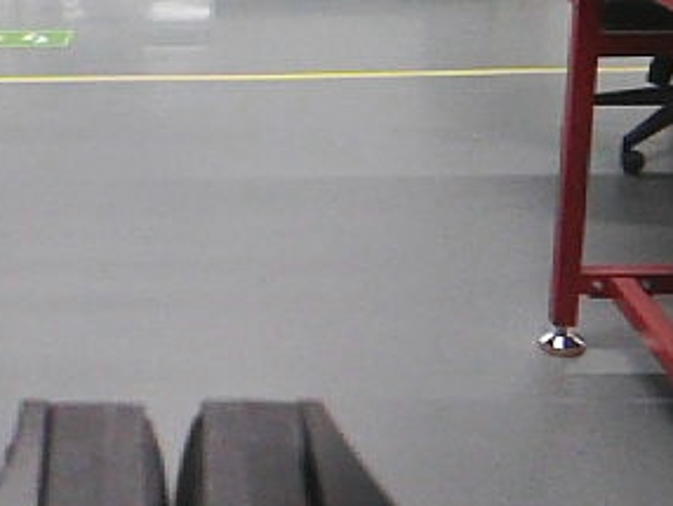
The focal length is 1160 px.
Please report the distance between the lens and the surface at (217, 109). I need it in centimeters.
348 cm.
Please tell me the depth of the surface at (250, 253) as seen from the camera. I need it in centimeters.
251 cm.
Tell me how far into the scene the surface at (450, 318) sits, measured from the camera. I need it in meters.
2.26 m.
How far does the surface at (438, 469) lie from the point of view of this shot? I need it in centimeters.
181 cm.
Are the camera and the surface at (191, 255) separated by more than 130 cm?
Yes.
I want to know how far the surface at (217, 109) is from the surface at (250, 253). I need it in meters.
1.08 m.
